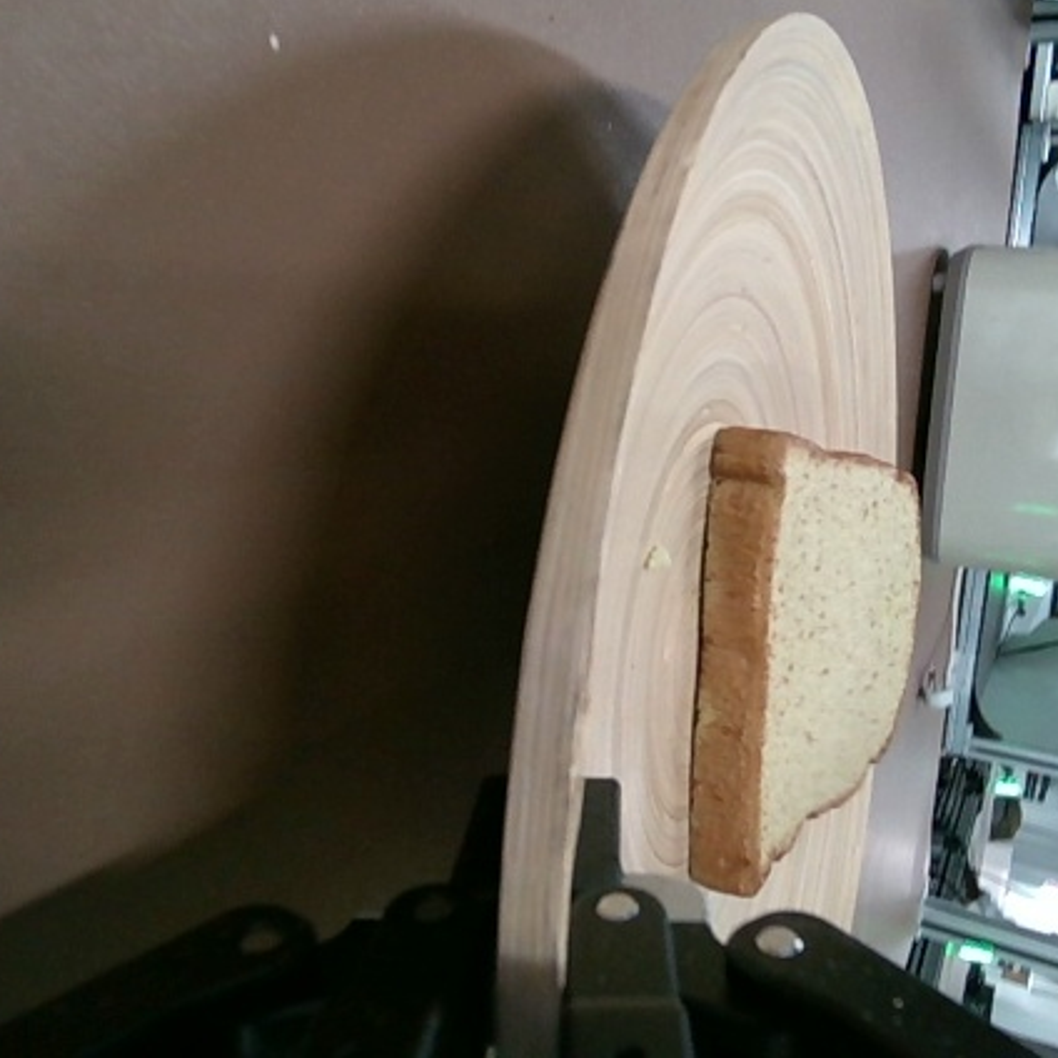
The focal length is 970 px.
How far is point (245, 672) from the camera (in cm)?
15.1
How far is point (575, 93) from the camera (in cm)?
22.1
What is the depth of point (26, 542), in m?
0.116
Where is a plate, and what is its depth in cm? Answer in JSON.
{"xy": [727, 310], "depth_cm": 20.9}
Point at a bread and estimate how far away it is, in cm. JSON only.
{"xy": [817, 632], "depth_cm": 23.1}
